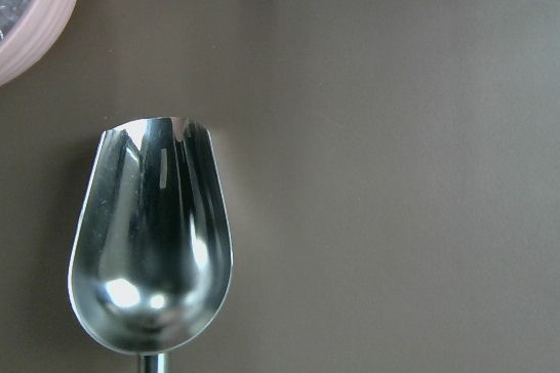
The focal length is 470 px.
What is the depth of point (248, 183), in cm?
32.4
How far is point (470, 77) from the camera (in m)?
0.332
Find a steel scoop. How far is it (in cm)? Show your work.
Position in the image: (151, 242)
Endpoints: (131, 353), (183, 119)
Apparent size = √((183 − 131)² + (353 − 119)²) = 240 px
True size ≈ 14.4 cm
Depth = focal length × true size ÷ apparent size = 470 × 14.4 ÷ 240 = 28.2 cm
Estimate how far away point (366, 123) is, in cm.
32.8
